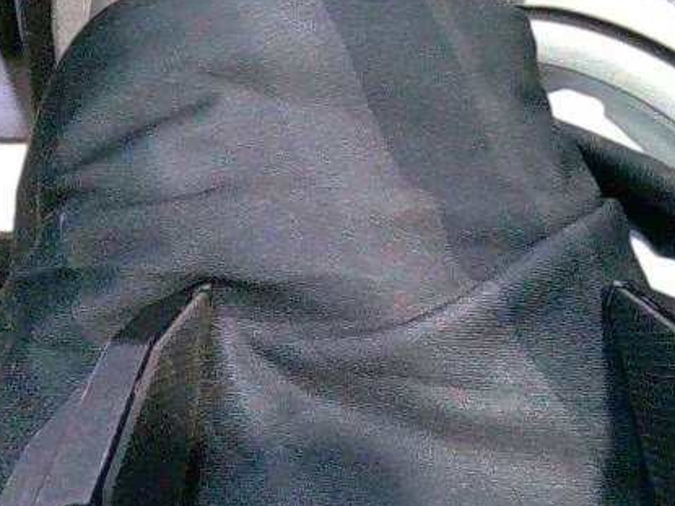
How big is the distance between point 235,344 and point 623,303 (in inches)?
2.55

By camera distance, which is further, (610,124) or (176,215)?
(610,124)

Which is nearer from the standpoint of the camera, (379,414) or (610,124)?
(379,414)

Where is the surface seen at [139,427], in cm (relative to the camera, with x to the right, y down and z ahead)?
(-2.3, 2.0, 7.7)

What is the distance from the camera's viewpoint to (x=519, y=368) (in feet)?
0.353

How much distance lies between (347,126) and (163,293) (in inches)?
1.86

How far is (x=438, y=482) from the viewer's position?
0.324 ft

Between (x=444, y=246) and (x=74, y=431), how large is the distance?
0.229ft

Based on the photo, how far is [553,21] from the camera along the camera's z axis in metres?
0.372

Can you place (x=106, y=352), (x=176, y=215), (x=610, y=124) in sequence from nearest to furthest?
1. (x=106, y=352)
2. (x=176, y=215)
3. (x=610, y=124)

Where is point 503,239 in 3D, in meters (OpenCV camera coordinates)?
(0.031, -0.003, 0.123)

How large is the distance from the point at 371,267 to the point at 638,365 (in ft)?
0.150

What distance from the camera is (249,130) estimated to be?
125 mm

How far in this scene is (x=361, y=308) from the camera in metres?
0.110

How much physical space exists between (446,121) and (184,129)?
0.171 ft

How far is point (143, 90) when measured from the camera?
0.133 meters

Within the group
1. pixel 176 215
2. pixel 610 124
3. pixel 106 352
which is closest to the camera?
pixel 106 352

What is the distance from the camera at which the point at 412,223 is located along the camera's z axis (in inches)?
4.71

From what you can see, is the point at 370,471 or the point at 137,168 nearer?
the point at 370,471

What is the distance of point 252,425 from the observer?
10.3 centimetres

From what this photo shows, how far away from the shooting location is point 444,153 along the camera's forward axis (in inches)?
5.08

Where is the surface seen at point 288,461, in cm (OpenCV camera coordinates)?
(-0.7, 3.1, 10.0)
